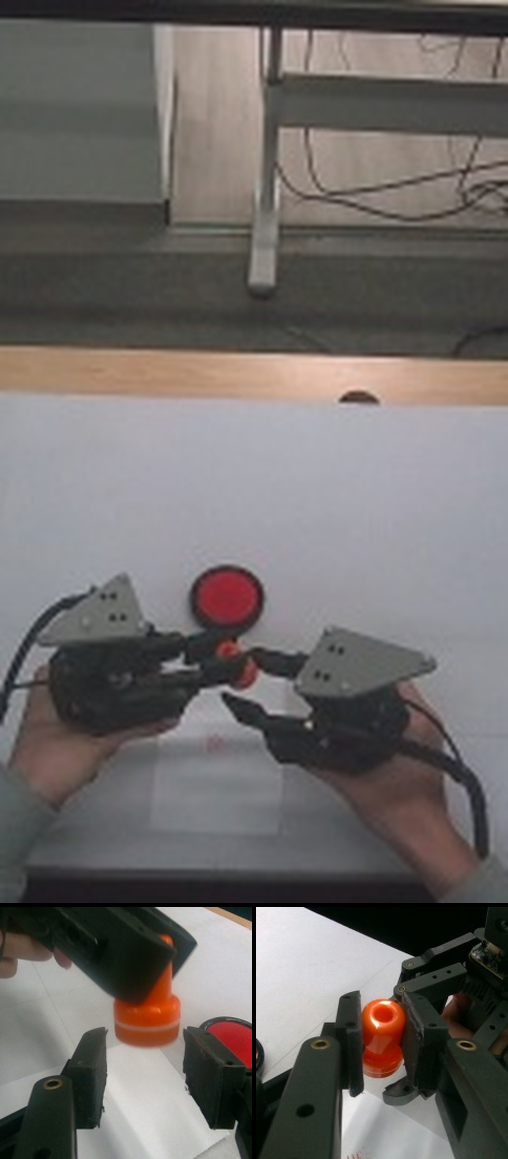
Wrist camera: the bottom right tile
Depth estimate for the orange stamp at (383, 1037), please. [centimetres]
9.9cm.
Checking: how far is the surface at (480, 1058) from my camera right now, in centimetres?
7.1cm.
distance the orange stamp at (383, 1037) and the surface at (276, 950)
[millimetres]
315mm.
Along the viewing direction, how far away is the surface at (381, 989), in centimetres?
34.5cm.
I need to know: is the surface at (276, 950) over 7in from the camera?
Yep.
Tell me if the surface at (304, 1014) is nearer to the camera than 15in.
Yep.
